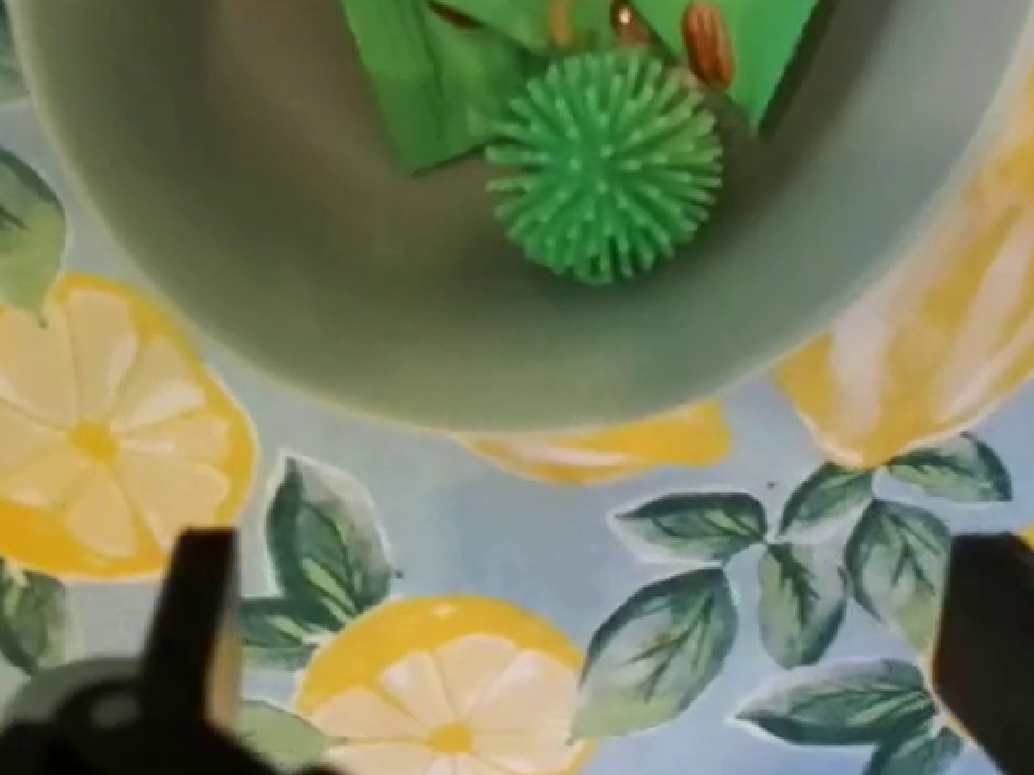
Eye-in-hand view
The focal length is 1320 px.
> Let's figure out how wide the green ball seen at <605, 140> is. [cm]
3.8
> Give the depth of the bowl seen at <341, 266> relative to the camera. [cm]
23.4
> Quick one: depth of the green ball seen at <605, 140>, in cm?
21.0
